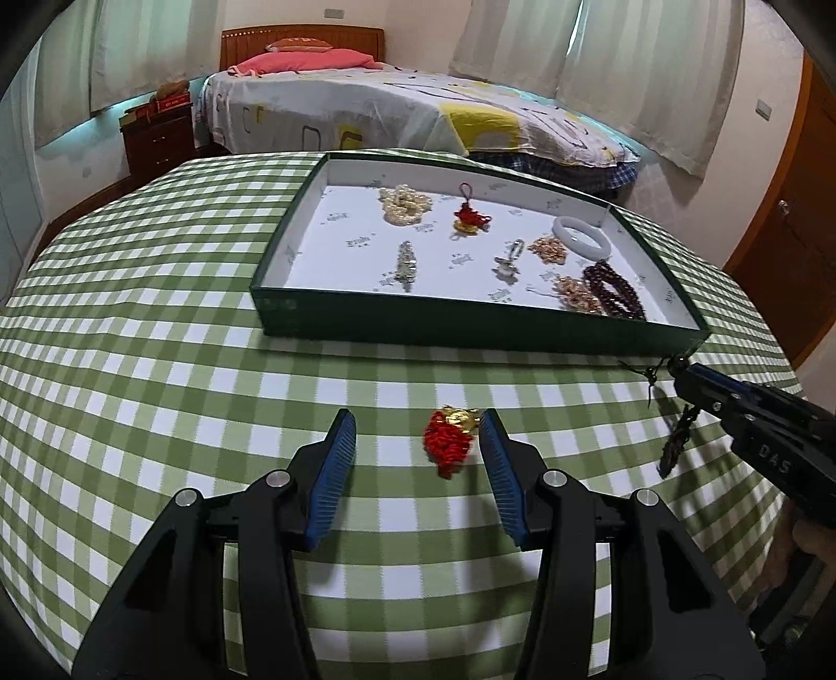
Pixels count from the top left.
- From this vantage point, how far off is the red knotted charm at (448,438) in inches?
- Roughly 5.1 inches.
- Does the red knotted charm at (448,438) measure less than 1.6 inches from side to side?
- Yes.
